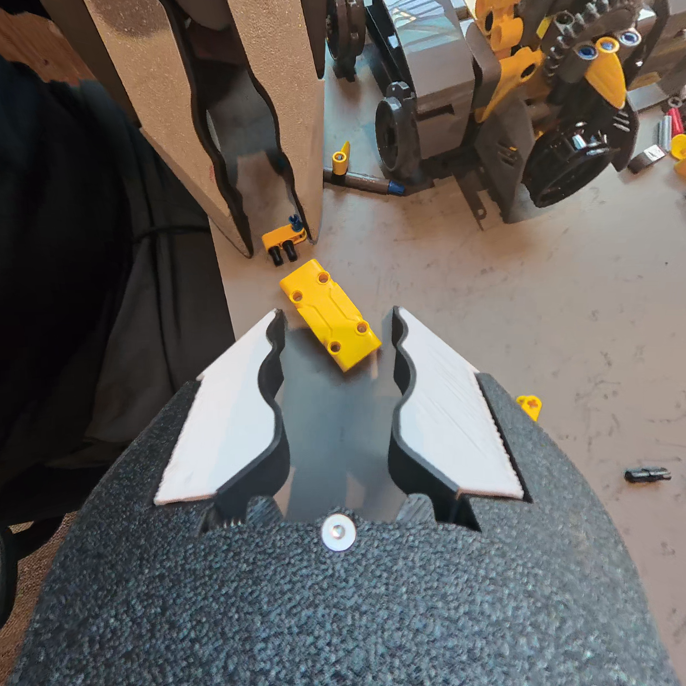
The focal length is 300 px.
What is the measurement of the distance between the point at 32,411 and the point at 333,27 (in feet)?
1.13

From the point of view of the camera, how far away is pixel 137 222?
270 mm

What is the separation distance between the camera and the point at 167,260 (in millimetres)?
270

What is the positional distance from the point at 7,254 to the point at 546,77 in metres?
0.30

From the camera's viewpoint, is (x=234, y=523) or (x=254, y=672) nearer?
(x=254, y=672)

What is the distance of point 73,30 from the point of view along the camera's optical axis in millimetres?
100

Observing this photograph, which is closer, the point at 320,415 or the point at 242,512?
the point at 242,512

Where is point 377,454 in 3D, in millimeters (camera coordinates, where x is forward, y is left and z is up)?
(141, -16, -53)

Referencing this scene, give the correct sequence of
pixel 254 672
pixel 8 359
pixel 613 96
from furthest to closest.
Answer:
pixel 8 359
pixel 613 96
pixel 254 672

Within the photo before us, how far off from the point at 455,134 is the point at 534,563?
0.494ft

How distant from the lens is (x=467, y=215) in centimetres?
16.4

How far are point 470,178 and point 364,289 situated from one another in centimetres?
8.9

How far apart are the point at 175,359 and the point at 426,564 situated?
0.27 metres

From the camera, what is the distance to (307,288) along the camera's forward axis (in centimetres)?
14.9

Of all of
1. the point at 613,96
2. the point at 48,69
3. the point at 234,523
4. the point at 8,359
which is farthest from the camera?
the point at 48,69

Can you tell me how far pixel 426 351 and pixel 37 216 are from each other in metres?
0.27

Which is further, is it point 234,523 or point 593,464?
point 593,464

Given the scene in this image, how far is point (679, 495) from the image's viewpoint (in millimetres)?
134

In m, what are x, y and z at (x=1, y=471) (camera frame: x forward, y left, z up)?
(0.294, 0.341, -0.128)

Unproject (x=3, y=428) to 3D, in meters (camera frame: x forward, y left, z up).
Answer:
(0.235, 0.271, -0.068)

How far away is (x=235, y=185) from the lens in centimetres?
17.0

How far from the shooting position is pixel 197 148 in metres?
0.12

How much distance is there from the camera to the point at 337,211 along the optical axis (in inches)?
6.55
